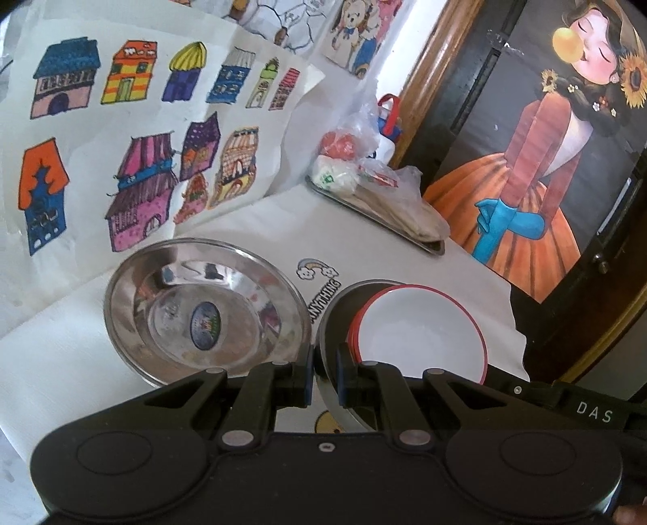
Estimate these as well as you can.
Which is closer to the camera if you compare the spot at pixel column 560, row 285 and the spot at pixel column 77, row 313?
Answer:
the spot at pixel column 77, row 313
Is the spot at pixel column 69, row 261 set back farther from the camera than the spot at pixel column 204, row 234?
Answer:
nope
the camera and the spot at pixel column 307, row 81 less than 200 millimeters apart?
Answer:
nope
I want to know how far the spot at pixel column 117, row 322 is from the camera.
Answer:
167 millimeters
